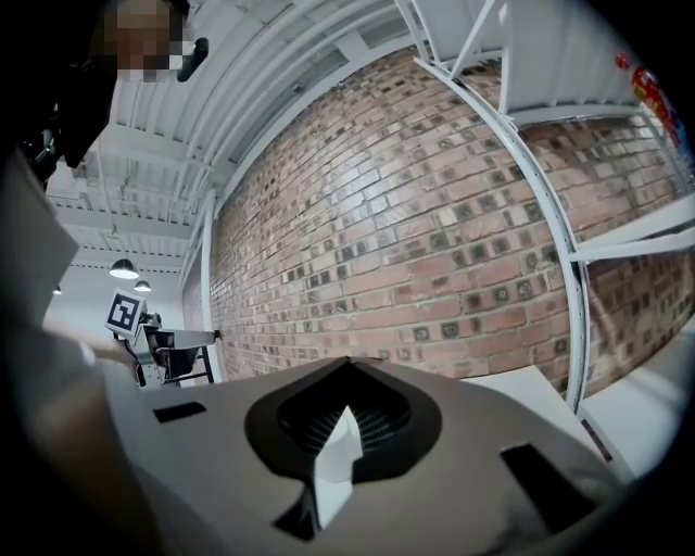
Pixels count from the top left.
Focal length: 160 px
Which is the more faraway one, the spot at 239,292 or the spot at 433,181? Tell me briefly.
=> The spot at 239,292 is the more distant one.
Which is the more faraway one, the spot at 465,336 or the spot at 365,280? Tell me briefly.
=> The spot at 365,280 is the more distant one.
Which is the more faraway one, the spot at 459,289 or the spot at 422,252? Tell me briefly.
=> The spot at 422,252 is the more distant one.
